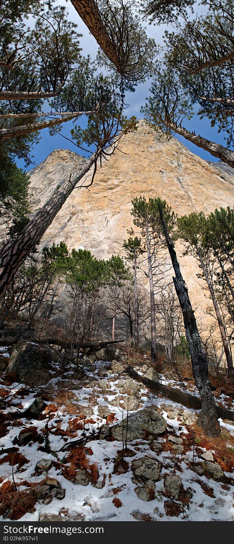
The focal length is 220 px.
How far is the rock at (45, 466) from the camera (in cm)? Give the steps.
Endpoints: (35, 466), (52, 466)
Actual size ≈ 21.3 cm
Size in pixels = 52 − 35 = 17 px
Distance from the camera = focal length × actual size ÷ size in pixels = 220 × 21.3 ÷ 17 = 275.6 cm
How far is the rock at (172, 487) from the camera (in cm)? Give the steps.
Endpoints: (172, 475), (172, 498)
Actual size ≈ 29.4 cm
Size in pixels = 498 − 475 = 23 px
Distance from the camera = focal length × actual size ÷ size in pixels = 220 × 29.4 ÷ 23 = 281.2 cm
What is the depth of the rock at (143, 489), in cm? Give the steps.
Endpoints: (147, 480), (147, 501)
Actual size ≈ 24.9 cm
Size in pixels = 501 − 480 = 21 px
Distance from the camera = focal length × actual size ÷ size in pixels = 220 × 24.9 ÷ 21 = 260.9 cm
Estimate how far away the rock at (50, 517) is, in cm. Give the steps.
Endpoints: (38, 518), (62, 518)
Actual size ≈ 22.9 cm
Size in pixels = 62 − 38 = 24 px
Distance from the camera = focal length × actual size ÷ size in pixels = 220 × 22.9 ÷ 24 = 209.9 cm
